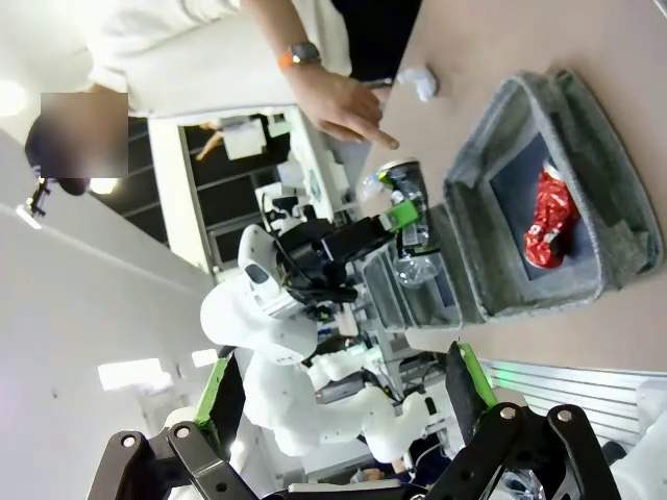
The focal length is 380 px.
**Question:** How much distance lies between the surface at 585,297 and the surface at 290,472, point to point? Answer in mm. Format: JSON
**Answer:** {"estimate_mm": 6559}

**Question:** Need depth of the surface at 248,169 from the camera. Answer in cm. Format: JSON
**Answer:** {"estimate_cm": 656.1}

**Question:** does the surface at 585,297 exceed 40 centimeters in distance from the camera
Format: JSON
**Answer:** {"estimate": false}

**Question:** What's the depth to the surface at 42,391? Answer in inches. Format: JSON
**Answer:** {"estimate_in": 60.4}

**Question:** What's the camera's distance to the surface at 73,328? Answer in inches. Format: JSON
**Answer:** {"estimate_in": 81.7}

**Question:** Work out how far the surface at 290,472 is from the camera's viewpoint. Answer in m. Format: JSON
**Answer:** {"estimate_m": 5.735}

